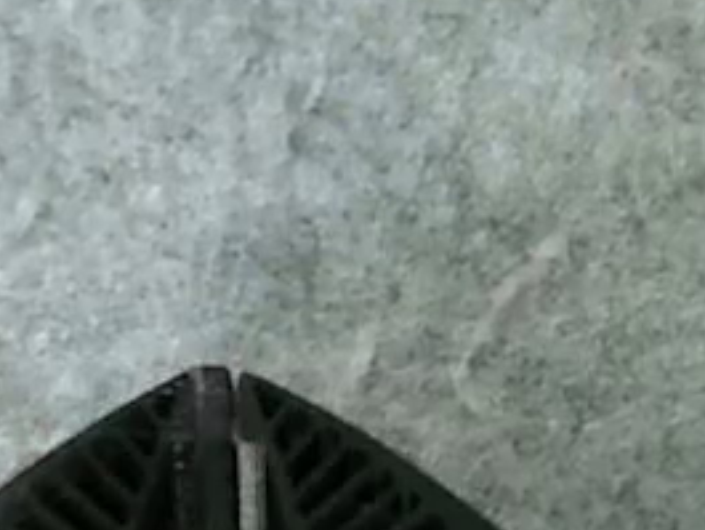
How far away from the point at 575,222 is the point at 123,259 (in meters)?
0.052

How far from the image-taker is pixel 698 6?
0.138m

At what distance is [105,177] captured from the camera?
0.442ft

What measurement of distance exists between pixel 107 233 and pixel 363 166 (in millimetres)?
30

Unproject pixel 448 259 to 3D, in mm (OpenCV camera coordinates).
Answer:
(11, -1, 141)

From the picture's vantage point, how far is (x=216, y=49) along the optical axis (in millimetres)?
133

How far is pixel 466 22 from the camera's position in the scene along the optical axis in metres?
0.136

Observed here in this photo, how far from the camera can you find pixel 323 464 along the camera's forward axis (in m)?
0.113

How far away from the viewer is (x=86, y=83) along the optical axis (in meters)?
0.133

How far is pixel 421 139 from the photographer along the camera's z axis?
13.8cm

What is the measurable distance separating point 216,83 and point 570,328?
50 millimetres

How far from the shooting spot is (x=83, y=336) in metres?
0.138

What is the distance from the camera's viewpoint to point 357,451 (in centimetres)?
11.5

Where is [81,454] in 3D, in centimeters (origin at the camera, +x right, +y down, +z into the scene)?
(-2.5, 1.8, 11.3)

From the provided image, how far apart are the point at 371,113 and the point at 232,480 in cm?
4.4

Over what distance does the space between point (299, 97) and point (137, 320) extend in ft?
0.104

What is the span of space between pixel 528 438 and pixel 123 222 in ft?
0.176

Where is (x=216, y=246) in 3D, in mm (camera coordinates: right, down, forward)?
(-16, -2, 138)
